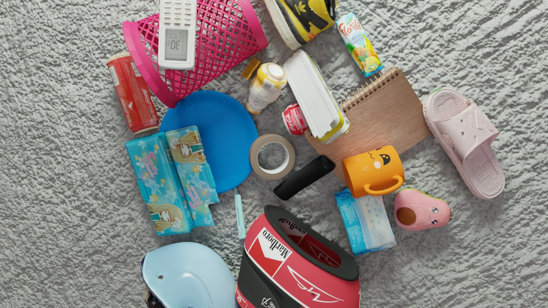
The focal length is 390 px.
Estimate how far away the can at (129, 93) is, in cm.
84.4
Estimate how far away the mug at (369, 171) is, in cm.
73.2
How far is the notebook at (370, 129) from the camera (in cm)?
76.0
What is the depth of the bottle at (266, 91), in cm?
78.6
